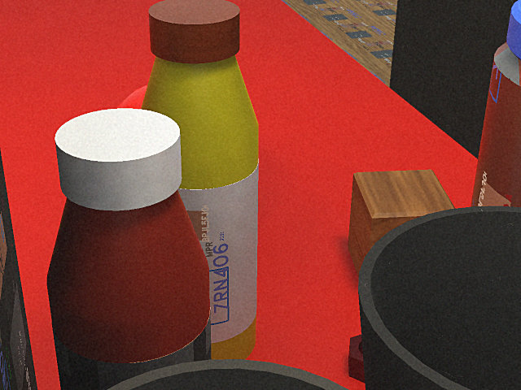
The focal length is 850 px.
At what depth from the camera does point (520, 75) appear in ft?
0.95

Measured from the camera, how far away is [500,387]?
26.2cm

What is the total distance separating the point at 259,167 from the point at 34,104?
16.9cm

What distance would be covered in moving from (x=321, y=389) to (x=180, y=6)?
155 millimetres

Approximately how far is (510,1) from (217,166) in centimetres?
69.1

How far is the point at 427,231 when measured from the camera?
0.24 metres

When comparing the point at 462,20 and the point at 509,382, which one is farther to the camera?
the point at 462,20

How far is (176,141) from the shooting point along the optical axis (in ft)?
0.67

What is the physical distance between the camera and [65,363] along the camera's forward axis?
0.735 feet

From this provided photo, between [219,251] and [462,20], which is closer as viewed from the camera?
[219,251]

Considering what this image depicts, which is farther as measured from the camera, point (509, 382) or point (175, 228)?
point (509, 382)

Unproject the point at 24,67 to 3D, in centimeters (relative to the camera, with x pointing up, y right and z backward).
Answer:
(9.1, -16.9, -60.8)

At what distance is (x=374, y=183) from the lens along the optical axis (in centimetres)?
37.6

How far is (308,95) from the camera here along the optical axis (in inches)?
22.44

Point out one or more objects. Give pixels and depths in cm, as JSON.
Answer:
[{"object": "bottle", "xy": [124, 253], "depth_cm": 20.5}]

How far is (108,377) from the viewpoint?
8.55 inches

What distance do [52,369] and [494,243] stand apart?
0.589 feet

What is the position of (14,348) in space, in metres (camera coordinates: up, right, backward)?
(-0.045, -0.072, -0.250)
